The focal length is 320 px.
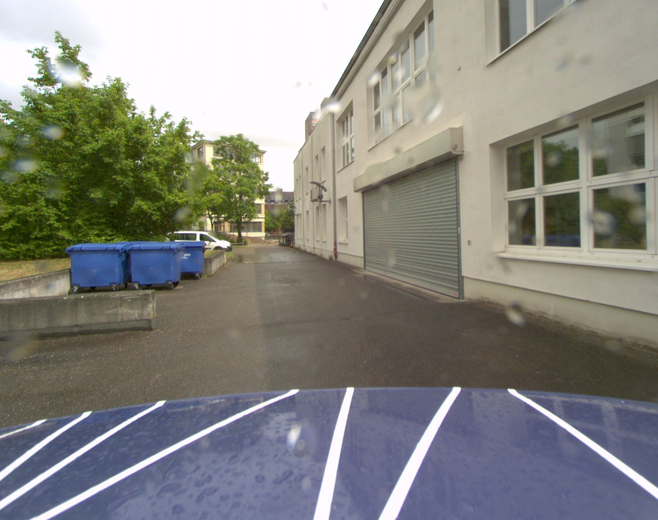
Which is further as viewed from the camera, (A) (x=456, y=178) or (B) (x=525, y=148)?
(A) (x=456, y=178)

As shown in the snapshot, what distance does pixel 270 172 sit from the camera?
43853 millimetres

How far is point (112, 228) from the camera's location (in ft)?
50.1

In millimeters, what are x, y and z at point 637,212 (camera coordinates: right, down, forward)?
(7415, -1121, 6945)

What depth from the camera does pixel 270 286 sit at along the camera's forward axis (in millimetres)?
10415

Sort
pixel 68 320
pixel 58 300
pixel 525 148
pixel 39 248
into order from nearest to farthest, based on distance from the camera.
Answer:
pixel 68 320, pixel 525 148, pixel 58 300, pixel 39 248

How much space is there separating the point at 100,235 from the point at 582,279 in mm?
14677

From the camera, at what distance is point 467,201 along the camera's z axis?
6.33 m

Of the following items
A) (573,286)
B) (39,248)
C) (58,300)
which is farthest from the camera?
(39,248)

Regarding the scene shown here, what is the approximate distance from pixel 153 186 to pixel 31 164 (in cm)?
356

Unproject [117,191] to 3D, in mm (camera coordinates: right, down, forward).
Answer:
(-7961, -2665, 12433)

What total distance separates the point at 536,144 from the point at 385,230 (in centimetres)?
601

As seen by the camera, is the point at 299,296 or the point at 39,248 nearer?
the point at 299,296

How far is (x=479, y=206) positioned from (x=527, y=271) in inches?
63.0

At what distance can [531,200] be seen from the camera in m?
5.14

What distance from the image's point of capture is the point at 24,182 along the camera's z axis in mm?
11606

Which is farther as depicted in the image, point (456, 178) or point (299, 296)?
point (299, 296)

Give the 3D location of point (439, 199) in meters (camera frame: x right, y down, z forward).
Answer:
(2.71, -1.46, 7.36)

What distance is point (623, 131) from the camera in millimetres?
3935

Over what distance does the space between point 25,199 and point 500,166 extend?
15.0 m

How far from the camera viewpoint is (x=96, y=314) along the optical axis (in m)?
4.74

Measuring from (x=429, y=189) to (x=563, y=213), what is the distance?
322 cm

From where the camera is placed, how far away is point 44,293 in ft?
25.6
